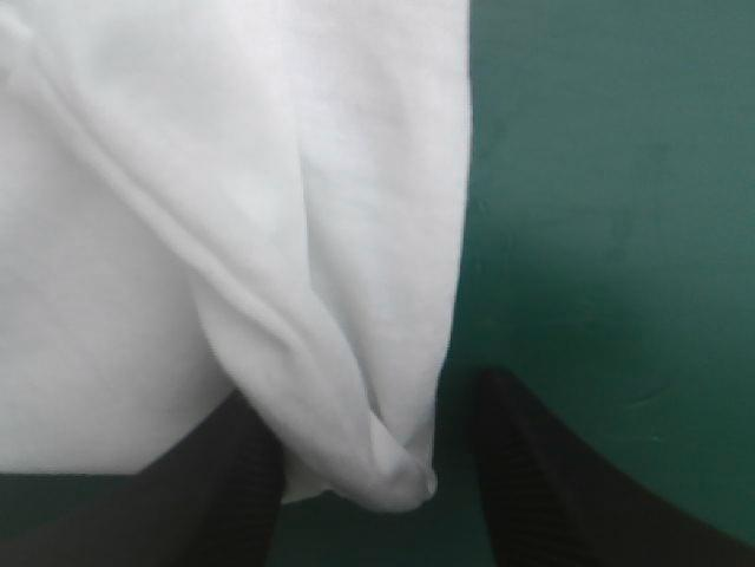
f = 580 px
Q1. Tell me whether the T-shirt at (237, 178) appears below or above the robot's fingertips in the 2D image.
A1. above

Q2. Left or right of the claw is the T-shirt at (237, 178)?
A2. left

